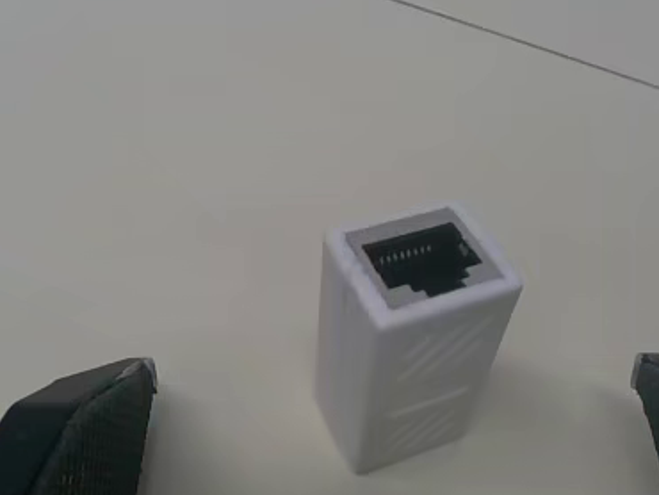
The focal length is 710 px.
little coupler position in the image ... (414, 335)
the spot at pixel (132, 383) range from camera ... 89 mm
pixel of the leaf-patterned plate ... leaf-patterned plate not visible
